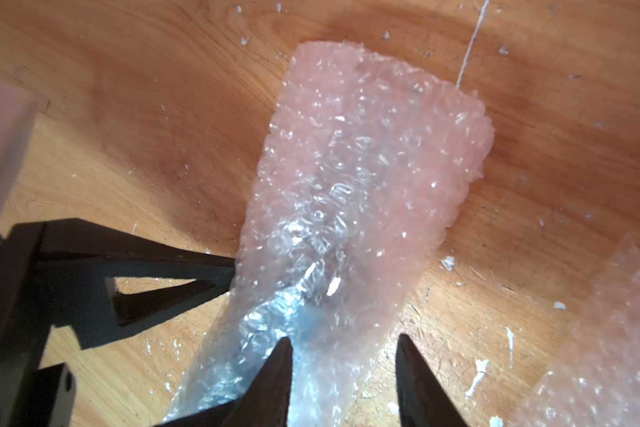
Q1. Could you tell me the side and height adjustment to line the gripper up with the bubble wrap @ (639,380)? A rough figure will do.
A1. I'd say 13 cm right and 3 cm down.

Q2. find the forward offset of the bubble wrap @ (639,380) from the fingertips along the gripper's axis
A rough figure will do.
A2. 1 cm more.

